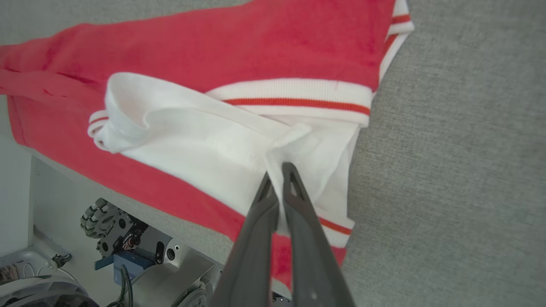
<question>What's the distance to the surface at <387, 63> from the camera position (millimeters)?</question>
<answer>109 mm.</answer>
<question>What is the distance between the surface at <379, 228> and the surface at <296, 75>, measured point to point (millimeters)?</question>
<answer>98 mm.</answer>
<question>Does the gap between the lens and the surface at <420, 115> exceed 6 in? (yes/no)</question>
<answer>No.</answer>
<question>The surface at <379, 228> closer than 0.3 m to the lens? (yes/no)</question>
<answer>Yes.</answer>
